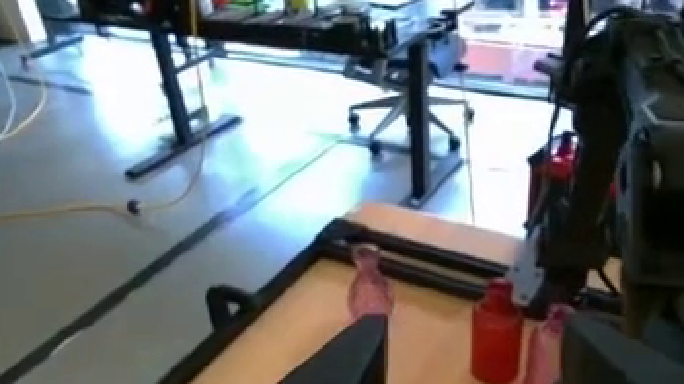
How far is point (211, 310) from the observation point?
87.6cm

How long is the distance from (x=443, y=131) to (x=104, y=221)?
1629mm

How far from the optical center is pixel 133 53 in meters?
4.533

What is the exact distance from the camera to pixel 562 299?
0.745m

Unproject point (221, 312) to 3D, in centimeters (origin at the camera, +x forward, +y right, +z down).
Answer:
(87.2, -16.1, 16.5)

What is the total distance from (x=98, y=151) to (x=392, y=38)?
193.1 cm

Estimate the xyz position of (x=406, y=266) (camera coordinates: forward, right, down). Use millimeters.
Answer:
(909, 95, 108)

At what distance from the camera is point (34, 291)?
7.916 feet

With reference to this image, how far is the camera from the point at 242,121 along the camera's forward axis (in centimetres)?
357.6

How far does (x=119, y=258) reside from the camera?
255.0 cm

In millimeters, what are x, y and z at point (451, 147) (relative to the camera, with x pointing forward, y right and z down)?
(3082, 543, -218)

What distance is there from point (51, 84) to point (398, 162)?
2.416 meters

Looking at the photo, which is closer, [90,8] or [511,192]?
[90,8]

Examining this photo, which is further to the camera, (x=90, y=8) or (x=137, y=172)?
(x=137, y=172)

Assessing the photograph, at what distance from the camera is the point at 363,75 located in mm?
3230

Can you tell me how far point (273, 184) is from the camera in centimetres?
295.5

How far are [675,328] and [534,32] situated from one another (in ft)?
10.712

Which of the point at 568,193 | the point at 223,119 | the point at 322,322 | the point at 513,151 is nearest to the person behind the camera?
the point at 568,193

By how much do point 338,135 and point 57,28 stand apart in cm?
260.7

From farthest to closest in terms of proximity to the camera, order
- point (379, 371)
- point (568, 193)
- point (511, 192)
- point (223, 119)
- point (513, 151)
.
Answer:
point (223, 119) > point (513, 151) > point (511, 192) > point (568, 193) > point (379, 371)

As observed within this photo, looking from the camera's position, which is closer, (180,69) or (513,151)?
(513,151)

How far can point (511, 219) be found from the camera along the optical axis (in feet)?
8.252

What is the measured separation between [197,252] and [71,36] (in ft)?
9.761
